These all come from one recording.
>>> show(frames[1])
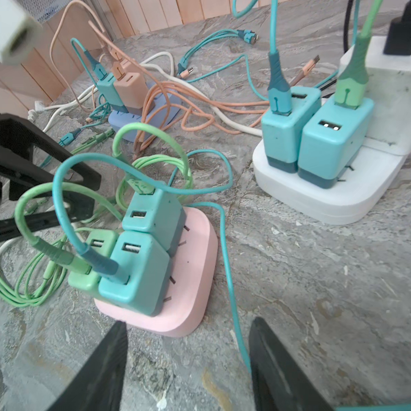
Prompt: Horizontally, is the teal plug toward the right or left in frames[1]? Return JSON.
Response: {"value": "left"}

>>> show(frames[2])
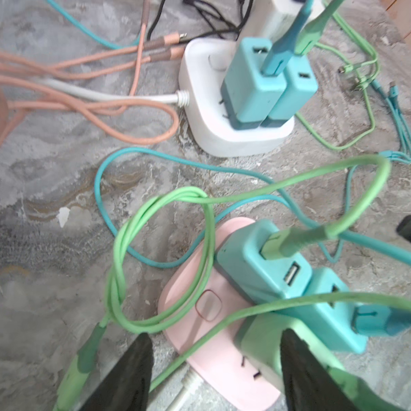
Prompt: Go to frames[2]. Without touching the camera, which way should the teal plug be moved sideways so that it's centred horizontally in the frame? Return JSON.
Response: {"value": "left"}

